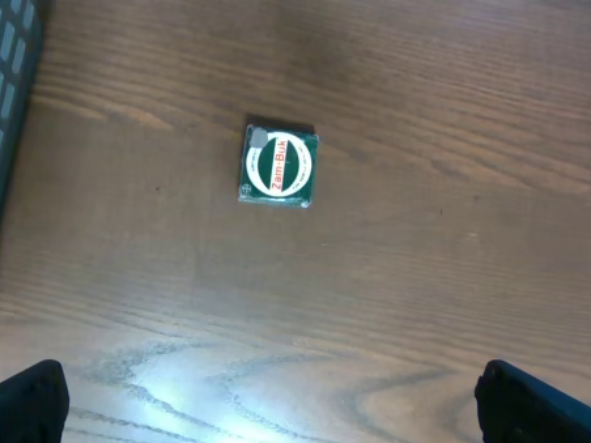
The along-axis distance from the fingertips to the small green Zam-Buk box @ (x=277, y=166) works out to 0.281 meters.
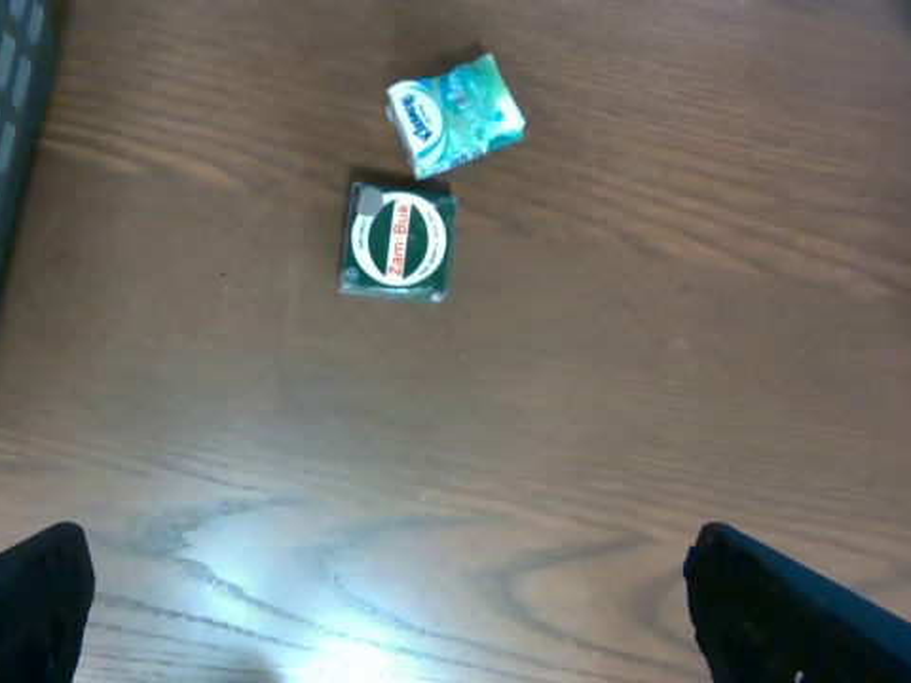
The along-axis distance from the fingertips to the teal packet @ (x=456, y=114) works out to 0.310 meters.
